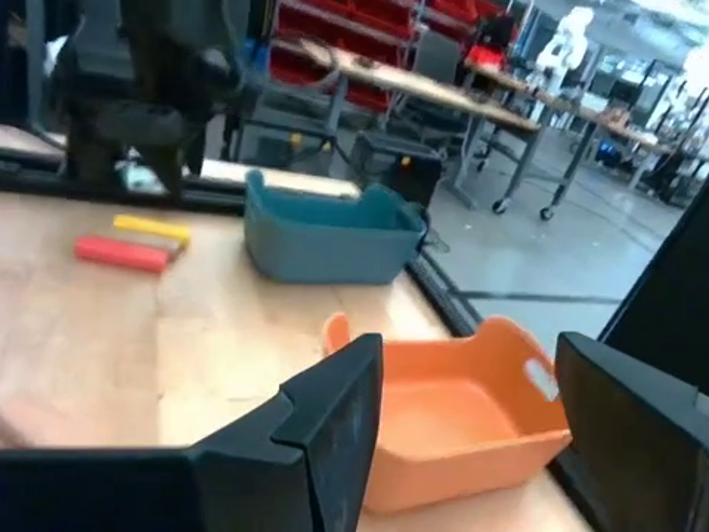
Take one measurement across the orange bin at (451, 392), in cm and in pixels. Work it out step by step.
Actual size ≈ 13.9 cm
Edge pixels: (440, 341), (472, 495)
Apparent size = √((472 - 440)² + (495 - 341)²) = 157 px
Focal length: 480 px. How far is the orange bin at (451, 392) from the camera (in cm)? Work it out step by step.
Distance = focal length × actual size / apparent size = 480 × 13.9 / 157 = 42.5 cm
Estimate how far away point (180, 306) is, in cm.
43.7
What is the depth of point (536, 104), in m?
3.78
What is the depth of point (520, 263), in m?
3.13
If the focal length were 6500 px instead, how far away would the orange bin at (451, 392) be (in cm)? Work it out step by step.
Distance = focal length × actual size / apparent size = 6500 × 13.9 / 157 = 575.5 cm
